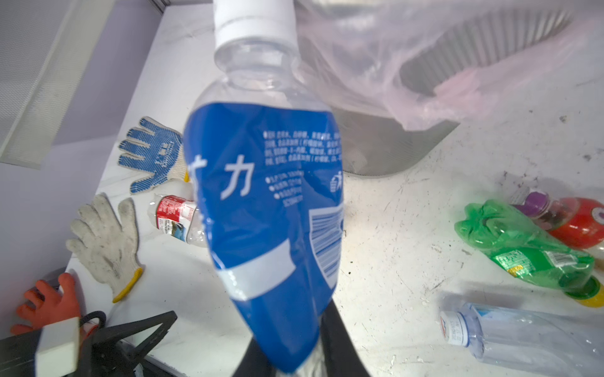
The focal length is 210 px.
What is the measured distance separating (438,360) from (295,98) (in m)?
0.36

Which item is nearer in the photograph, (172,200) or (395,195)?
(395,195)

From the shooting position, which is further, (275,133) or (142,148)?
(142,148)

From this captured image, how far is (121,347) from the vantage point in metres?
0.25

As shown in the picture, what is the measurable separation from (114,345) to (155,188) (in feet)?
0.89

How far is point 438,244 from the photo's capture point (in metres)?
0.30

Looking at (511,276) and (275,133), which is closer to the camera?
(275,133)

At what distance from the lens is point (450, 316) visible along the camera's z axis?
0.825ft

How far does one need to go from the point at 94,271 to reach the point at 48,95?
12.31 inches

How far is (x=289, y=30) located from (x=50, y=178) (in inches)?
24.83

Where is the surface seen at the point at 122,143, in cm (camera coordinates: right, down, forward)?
(-40.5, -8.4, 48.8)

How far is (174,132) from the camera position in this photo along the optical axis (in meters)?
0.46

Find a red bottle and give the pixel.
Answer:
(574,222)

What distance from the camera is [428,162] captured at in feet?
1.07

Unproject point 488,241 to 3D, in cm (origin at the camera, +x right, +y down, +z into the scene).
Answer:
(21.2, 6.2, 23.7)

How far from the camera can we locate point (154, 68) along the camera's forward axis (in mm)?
524

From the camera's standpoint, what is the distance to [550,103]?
1.000 ft

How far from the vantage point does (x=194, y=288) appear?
1.225 ft

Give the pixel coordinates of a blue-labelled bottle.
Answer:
(268, 202)
